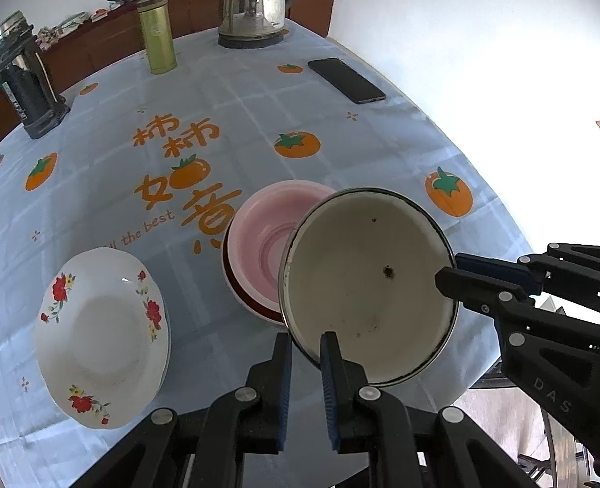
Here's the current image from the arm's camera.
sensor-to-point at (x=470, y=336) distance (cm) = 26.0
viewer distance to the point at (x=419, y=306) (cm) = 16.0
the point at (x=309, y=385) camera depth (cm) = 23.0
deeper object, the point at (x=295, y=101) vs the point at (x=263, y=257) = point at (x=295, y=101)
